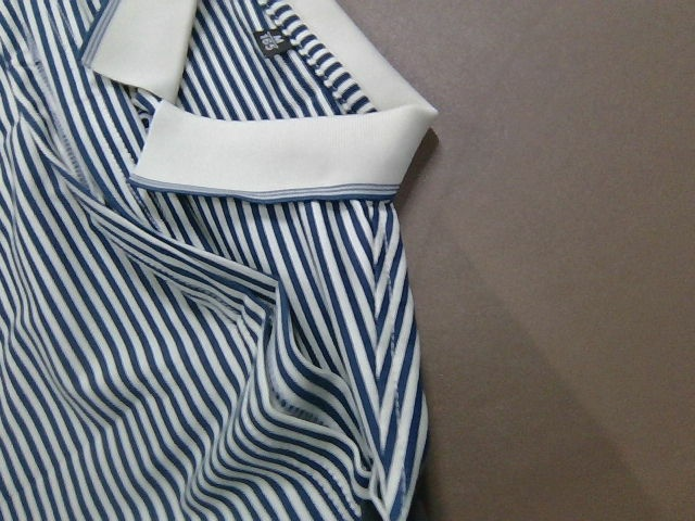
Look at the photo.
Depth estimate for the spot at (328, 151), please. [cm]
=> 21.2 centimeters, roughly.
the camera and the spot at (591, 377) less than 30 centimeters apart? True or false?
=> true
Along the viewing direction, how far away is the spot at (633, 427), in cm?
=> Close to 18.5 centimeters.
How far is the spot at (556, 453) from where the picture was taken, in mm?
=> Its depth is about 187 millimeters.
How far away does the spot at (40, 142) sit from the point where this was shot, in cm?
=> It's 23.9 centimeters away.
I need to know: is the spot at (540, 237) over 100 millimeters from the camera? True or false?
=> true
